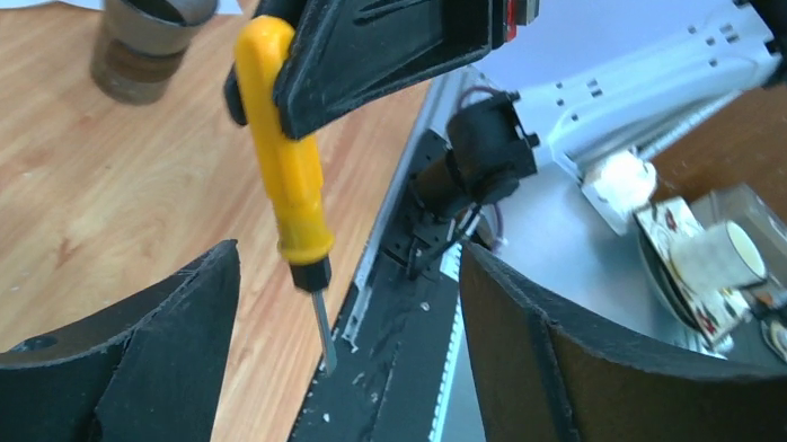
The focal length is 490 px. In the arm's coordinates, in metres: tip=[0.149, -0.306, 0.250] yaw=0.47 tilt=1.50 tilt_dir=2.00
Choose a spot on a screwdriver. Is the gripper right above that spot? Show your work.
Screwdriver: at (290, 164)
Going straight down, the gripper lands at: (329, 266)
Offset right in the picture ≈ -0.028 m
Offset up in the picture ≈ 0.014 m
Picture right, in the arm's axes = (cos(yaw), sin(yaw)) = (cos(0.47), sin(0.47)) = (0.892, 0.453)
Picture up, in the arm's axes = (-sin(yaw), cos(yaw)) = (-0.453, 0.892)
Move = offset right × picture right + offset up × picture up = -0.028 × (0.892, 0.453) + 0.014 × (-0.453, 0.892) = (-0.031, 0.000) m
New position = tip + move = (0.149, -0.306) + (-0.031, 0.000) = (0.118, -0.306) m
Distance to move = √((-0.031)² + 0.000²) = 0.031 m
Lined up (within 0.02 m)? 0.031 ≥ 0.02, so no
